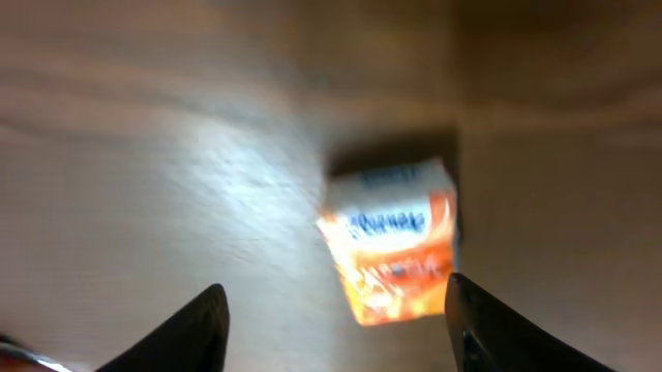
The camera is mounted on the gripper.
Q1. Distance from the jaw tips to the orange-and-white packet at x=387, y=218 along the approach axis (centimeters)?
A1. About 4.5 cm, forward only.

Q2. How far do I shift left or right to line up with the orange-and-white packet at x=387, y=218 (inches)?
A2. Around 0.9 in right.

